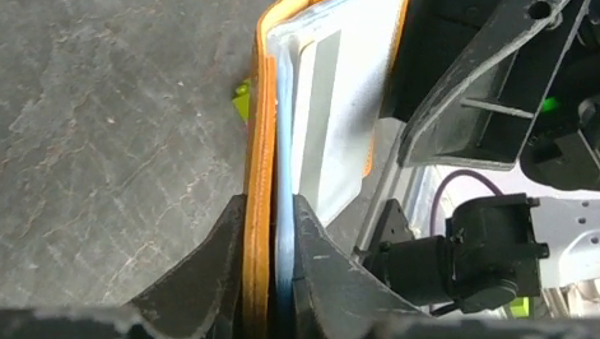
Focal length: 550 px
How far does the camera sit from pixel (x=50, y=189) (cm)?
About 25.6 centimetres.
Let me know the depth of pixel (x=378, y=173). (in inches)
About 24.3 inches.
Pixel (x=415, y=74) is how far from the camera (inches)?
About 9.8 inches.
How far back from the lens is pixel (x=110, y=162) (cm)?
About 29.1 centimetres.
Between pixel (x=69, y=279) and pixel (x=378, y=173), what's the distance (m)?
About 0.415 metres.
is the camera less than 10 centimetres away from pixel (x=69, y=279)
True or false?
False.
